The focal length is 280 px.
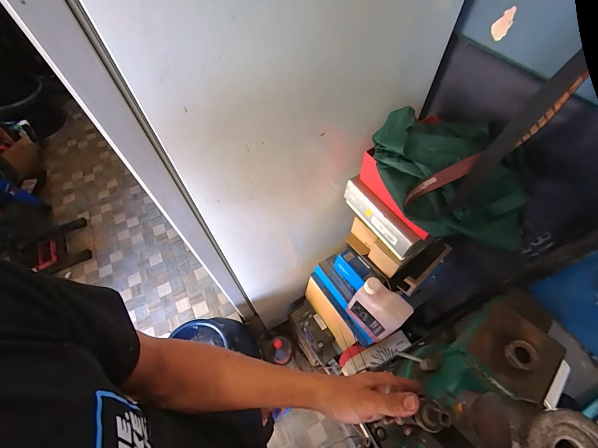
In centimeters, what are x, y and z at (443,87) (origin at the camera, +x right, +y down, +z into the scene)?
(29.2, -27.5, 56.1)

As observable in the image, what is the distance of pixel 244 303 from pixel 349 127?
0.672m

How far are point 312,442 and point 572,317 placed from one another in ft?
3.507

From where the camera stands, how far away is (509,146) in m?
0.386

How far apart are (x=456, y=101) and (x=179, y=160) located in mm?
526

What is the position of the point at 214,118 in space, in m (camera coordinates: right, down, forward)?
(-0.114, -0.143, 0.376)

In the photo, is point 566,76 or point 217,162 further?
point 217,162

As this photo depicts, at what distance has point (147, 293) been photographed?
1467mm

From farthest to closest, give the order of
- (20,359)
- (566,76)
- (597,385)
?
(597,385) > (566,76) > (20,359)

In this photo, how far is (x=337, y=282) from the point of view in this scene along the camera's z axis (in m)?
0.852

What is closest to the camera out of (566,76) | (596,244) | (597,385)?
(566,76)

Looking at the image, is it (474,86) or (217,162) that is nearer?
(217,162)

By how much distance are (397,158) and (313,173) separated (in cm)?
18.6

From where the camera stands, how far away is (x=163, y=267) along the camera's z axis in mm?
1571

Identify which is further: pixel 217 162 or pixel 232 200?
pixel 232 200

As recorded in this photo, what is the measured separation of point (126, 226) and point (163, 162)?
1.597 metres

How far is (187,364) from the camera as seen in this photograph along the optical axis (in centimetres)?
36.5

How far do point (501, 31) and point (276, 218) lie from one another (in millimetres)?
520

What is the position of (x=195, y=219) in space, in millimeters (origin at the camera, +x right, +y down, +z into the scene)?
(-193, -8, 522)

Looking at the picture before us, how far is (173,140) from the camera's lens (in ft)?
1.286

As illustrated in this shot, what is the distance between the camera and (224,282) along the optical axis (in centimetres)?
75.3

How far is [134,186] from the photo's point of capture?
1.987 m

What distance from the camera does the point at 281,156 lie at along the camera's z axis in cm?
50.2
